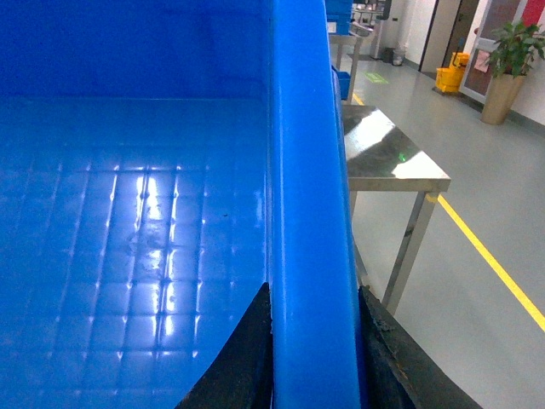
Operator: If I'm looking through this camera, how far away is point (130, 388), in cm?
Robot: 20.3 centimetres
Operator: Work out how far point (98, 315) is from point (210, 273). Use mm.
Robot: 76 millimetres
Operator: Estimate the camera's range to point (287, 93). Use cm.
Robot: 8.9 centimetres
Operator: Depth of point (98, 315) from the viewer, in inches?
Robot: 8.7 inches
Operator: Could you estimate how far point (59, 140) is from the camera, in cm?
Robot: 26.8 centimetres
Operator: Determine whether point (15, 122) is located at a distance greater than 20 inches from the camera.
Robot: nope
